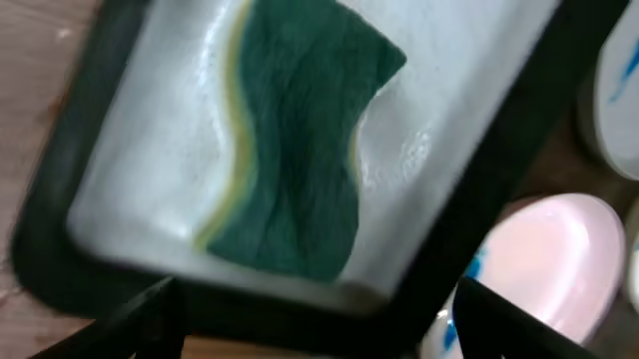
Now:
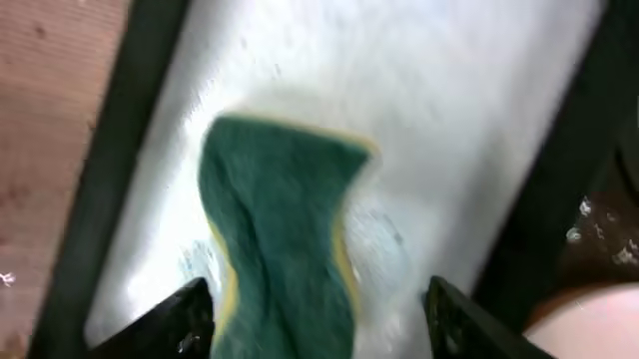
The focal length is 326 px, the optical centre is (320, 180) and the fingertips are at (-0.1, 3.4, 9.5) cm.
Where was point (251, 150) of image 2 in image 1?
[304, 21]
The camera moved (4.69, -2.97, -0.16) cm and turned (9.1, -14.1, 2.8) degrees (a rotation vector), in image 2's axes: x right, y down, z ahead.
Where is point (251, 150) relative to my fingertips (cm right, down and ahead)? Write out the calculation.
Same point in image 1: (304, 21)
Lens distortion: small
Without the rotation = (304, 21) rotated by (-9.1, 14.1, -2.8) degrees = (377, 78)
Parallax in x = 377 - 251 = 126 px
Pixels from centre = 377 - 320 = 57 px
Depth = (focal length * move right - pixels from centre * move ahead) / parallax = (326 * 4.69 - 57 * (-0.16)) / 126 = (1528.94 - (-9.12)) / 126 = 1538.06 / 126 = 12.2 cm
Right of the camera = (x - centre x) * depth / focal length = (251 - 320) * 12.2 / 326 = -2.6 cm
Down from the camera = (y - centre y) * depth / focal length = (150 - 180) * 12.2 / 326 = -1.1 cm
From the fingertips = (right, down, depth) - fingertips = (-2.6, -1.1, 12.2) - (-0.1, 3.4, 9.5) = (-2.5, -4.5, 2.7) cm
Between the fingers? no
